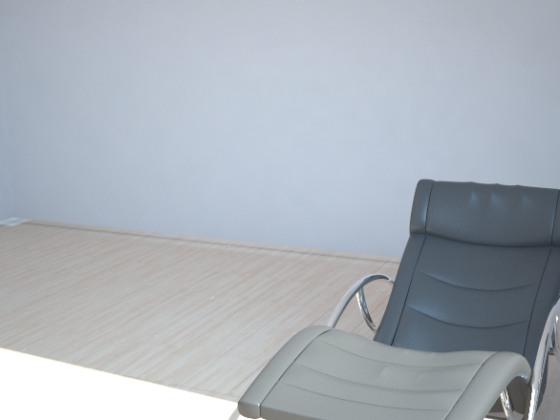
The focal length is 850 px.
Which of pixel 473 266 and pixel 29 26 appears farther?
pixel 29 26

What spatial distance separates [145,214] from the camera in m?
6.79

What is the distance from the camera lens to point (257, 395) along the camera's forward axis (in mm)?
2334

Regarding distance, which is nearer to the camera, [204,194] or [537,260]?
[537,260]

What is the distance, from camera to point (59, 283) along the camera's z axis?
5658mm

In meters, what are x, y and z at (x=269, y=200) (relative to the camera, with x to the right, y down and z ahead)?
(-0.07, -0.07, 6.28)

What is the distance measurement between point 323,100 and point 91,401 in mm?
2831

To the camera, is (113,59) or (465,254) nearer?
(465,254)

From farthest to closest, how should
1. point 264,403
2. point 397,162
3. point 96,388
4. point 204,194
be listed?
1. point 204,194
2. point 397,162
3. point 96,388
4. point 264,403

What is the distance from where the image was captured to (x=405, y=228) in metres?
5.86

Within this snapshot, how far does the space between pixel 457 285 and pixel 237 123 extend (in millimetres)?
3031

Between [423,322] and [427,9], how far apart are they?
2700 mm

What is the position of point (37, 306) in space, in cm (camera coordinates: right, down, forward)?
(-146, 58, 523)

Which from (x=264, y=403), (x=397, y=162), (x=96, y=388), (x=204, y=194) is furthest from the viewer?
(x=204, y=194)

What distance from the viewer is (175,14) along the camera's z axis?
629 centimetres

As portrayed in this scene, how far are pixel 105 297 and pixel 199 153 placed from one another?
5.04ft

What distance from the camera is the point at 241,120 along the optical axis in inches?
246

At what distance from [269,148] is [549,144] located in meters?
1.99

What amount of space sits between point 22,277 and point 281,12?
2.53 meters

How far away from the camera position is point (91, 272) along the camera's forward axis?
232 inches

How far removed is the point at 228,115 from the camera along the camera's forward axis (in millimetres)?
6274

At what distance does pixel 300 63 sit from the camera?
19.5 feet

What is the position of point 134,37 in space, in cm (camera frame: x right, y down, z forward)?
(-111, -131, 649)
